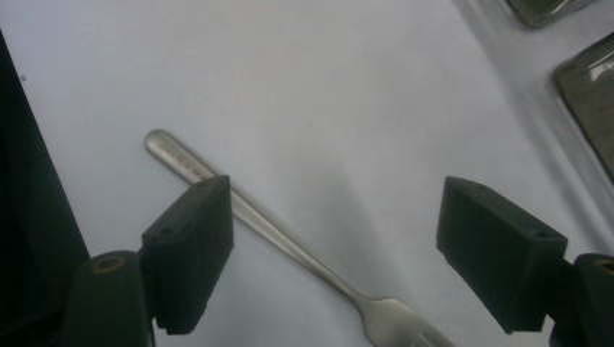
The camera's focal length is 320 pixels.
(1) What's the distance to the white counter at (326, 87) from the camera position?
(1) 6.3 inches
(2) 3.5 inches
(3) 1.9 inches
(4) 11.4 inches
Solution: (1) 6.3 inches
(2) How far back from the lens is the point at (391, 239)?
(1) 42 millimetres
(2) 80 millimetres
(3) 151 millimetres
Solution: (3) 151 millimetres
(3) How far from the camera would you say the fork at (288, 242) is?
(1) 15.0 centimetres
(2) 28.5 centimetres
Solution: (1) 15.0 centimetres
